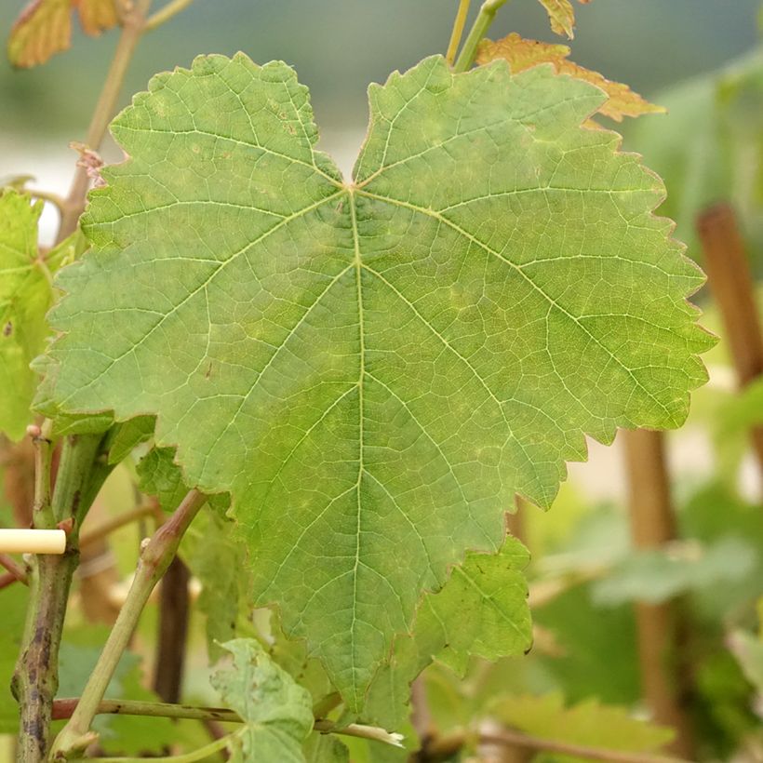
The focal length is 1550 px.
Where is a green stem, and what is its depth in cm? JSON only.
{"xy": [209, 715], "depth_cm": 30.3}
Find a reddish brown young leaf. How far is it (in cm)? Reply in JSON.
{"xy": [562, 65], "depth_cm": 34.7}
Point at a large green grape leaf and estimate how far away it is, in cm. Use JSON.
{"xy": [374, 319], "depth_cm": 31.1}
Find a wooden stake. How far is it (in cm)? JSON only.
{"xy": [665, 613], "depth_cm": 75.5}
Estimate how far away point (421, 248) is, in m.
0.314
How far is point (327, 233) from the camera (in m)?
0.314
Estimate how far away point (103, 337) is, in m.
0.300
